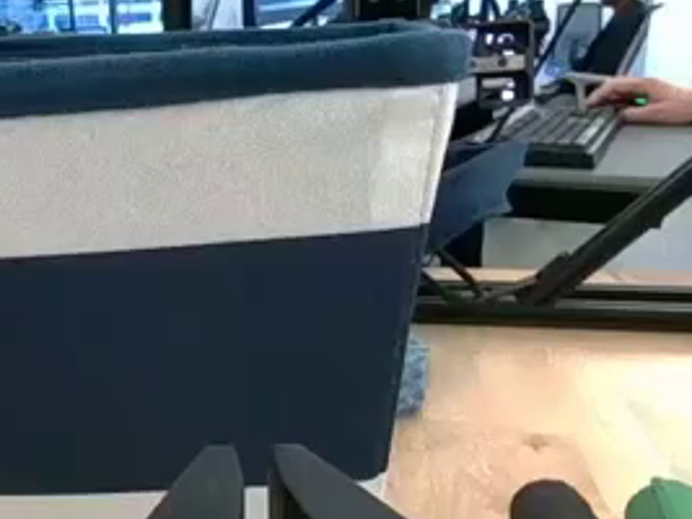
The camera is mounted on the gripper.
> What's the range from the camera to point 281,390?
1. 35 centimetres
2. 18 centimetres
2. 18 centimetres
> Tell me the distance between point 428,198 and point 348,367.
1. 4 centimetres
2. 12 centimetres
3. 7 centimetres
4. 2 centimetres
1. 4 centimetres
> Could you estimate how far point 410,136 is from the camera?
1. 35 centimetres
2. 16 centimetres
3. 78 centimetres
2. 16 centimetres
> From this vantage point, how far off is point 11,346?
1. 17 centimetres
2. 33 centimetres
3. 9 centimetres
1. 17 centimetres
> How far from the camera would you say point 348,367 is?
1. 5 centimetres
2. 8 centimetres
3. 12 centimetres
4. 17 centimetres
4. 17 centimetres
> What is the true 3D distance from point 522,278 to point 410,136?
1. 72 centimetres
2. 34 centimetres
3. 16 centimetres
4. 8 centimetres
1. 72 centimetres
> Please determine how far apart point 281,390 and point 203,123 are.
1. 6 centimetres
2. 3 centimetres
1. 6 centimetres
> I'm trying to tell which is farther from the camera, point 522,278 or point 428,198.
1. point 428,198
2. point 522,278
2. point 522,278
